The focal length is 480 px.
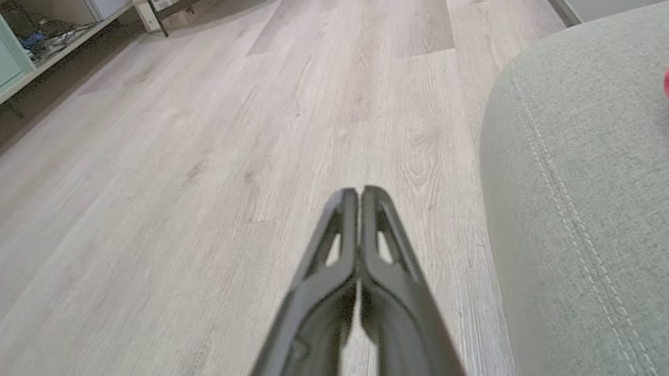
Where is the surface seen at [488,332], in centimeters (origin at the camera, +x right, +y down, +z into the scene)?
(19.7, 18.3, 64.4)

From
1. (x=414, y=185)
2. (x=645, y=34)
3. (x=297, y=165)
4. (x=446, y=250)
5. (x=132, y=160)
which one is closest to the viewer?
(x=645, y=34)

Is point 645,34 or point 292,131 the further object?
point 292,131

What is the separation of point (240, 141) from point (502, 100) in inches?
34.87

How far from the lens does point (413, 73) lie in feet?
4.072

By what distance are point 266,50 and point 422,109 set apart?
0.802m

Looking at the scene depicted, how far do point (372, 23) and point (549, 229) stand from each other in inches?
56.13

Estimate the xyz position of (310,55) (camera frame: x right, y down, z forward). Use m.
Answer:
(-0.078, -0.425, 1.544)

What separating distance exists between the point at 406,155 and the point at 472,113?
181 mm

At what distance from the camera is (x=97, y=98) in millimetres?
1836

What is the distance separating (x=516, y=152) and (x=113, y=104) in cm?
166.9

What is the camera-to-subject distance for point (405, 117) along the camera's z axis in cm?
109.1

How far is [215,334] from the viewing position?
78.7 centimetres

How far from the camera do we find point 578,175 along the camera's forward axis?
1.070 feet

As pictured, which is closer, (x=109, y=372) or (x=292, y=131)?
(x=109, y=372)

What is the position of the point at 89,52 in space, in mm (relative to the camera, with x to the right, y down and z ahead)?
(-1237, -685, 2460)

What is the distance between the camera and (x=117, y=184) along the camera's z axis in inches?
49.56

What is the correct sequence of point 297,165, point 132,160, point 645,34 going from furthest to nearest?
1. point 132,160
2. point 297,165
3. point 645,34

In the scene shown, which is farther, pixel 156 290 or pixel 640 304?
pixel 156 290

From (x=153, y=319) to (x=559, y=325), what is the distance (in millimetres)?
720

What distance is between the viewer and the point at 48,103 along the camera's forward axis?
6.494ft

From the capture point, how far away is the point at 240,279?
0.858m

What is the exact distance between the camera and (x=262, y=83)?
4.836 feet
